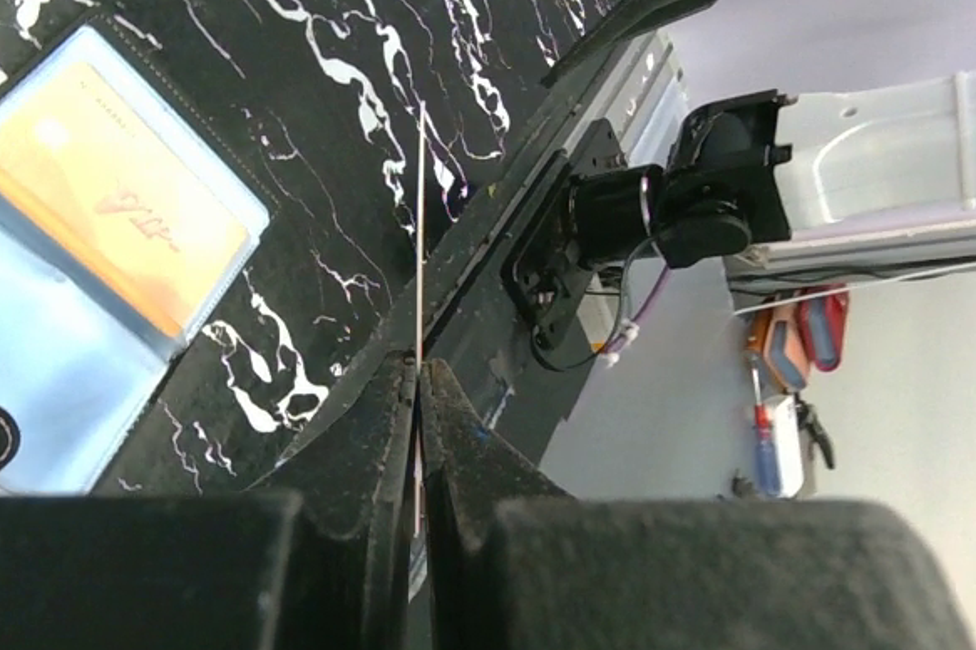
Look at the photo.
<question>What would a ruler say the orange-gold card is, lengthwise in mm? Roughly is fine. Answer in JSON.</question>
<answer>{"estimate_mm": 87}</answer>
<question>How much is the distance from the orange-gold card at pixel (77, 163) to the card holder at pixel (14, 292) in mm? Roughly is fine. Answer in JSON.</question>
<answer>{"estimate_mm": 47}</answer>
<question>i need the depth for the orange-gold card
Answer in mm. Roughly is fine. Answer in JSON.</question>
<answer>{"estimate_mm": 237}</answer>
